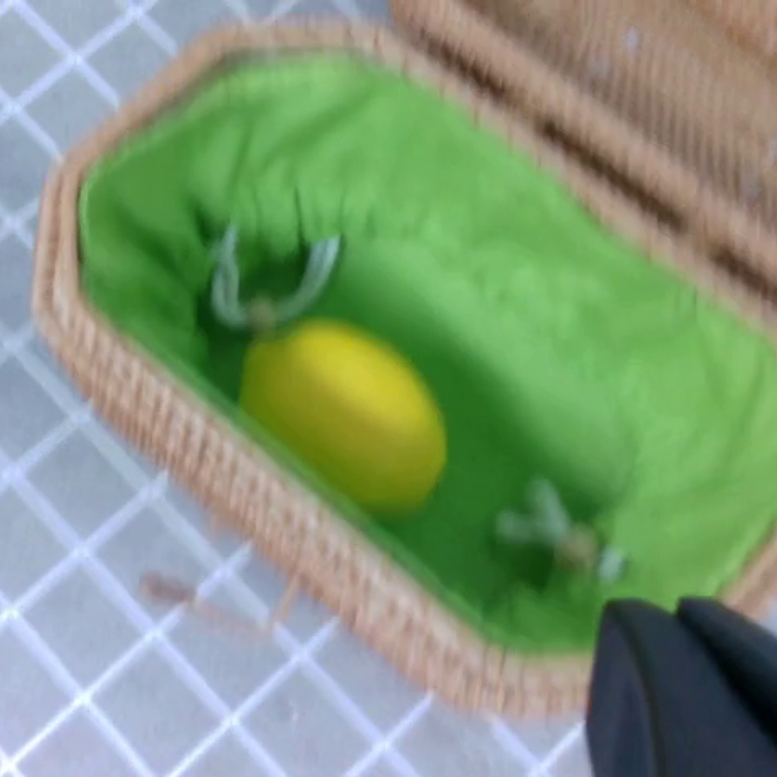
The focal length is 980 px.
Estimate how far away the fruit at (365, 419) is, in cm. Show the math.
True size ≈ 9.5 cm
Endpoints: (271, 337), (436, 482)
Size in the image = √((436 - 271)² + (482 - 337)²) = 220 px
Depth = focal length × true size / size in the image = 980 × 9.5 / 220 = 42.3 cm
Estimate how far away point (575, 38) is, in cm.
46.1
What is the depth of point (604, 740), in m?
0.111
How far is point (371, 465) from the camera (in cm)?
40.7
